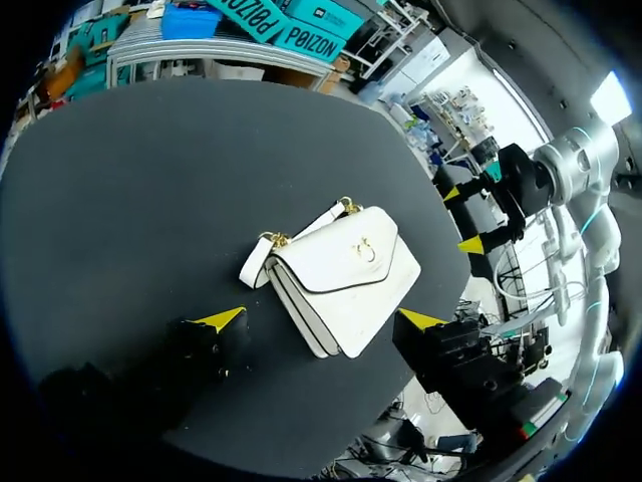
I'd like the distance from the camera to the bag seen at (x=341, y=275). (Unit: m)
0.219 meters.

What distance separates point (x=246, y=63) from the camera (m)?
0.839 meters.

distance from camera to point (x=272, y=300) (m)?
0.225 meters.

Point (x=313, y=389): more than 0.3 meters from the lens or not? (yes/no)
No.

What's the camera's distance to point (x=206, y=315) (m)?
0.180 meters.

